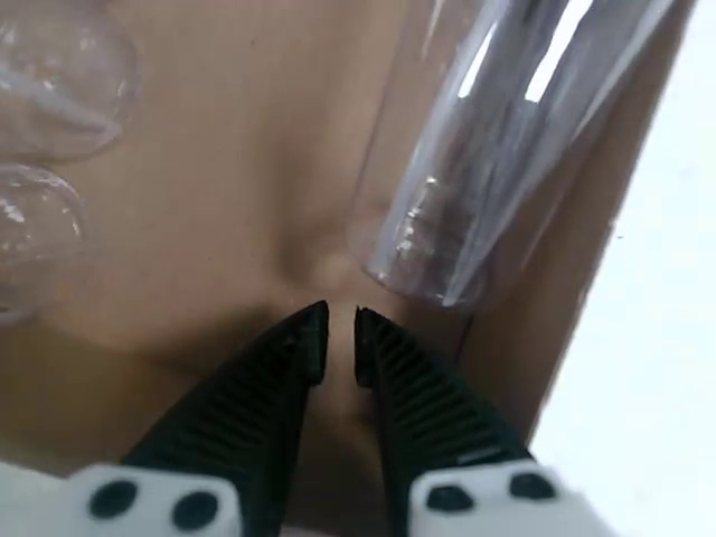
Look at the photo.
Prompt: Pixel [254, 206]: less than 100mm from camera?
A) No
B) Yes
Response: A

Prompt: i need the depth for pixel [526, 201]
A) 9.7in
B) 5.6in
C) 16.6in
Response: B

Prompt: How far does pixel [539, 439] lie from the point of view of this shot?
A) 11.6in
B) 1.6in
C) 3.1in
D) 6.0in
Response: D

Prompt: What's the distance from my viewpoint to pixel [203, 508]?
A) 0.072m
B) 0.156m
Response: A

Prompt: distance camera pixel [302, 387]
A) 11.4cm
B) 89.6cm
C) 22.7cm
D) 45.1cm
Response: A

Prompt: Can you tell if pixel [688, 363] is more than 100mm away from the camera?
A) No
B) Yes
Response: B

